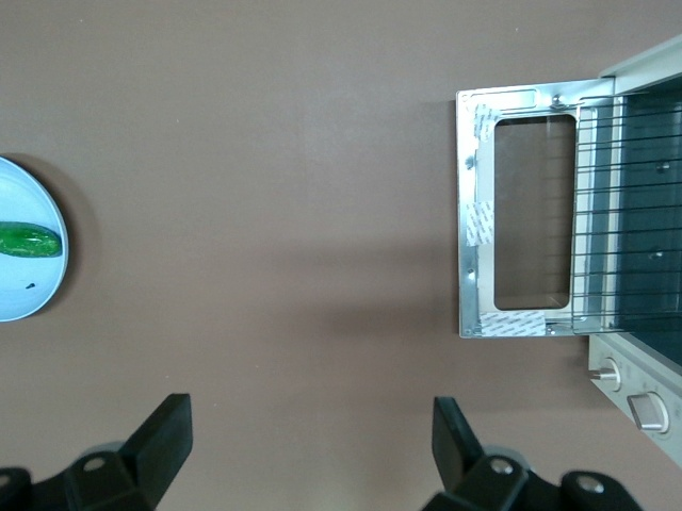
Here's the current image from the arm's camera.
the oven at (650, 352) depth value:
0.393 metres
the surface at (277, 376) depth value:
0.569 metres
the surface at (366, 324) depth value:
0.546 metres
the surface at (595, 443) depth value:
0.556 metres
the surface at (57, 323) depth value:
0.576 metres
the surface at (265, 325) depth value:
0.556 metres
